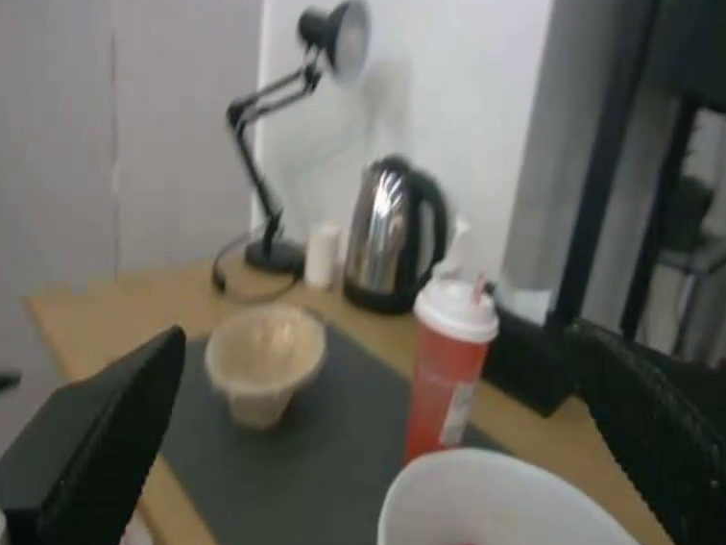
### How far off is point (394, 6) from whoever took this picture?
105.3 cm

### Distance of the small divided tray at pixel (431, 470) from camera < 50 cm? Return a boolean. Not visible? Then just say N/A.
N/A

### Give a pixel on a beige paper bowl, and its distance along the optical axis in cm. Not visible? Then just say N/A.
(265, 359), 69.1 cm

### please estimate depth for point (391, 17)
106.2 cm

